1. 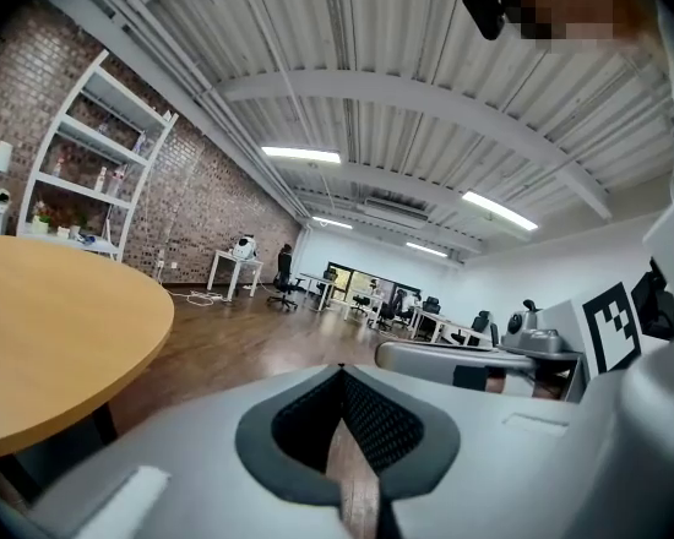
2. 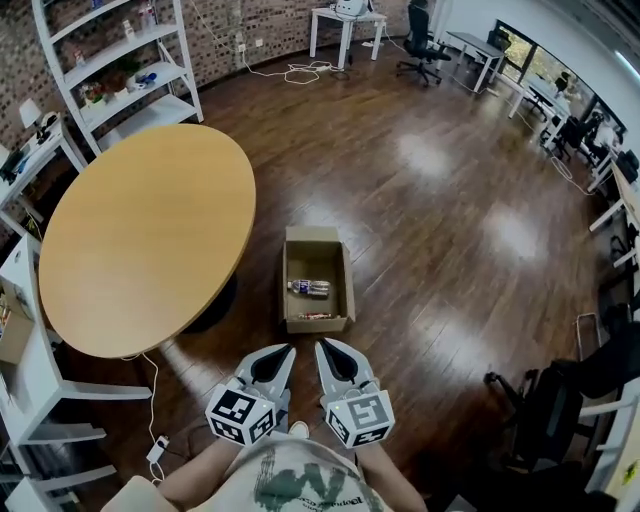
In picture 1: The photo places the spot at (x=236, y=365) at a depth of 4.3 feet.
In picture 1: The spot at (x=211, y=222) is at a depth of 9.3 feet.
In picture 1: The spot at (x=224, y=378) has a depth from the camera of 3.7 feet.
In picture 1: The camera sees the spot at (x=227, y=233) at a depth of 10.8 feet.
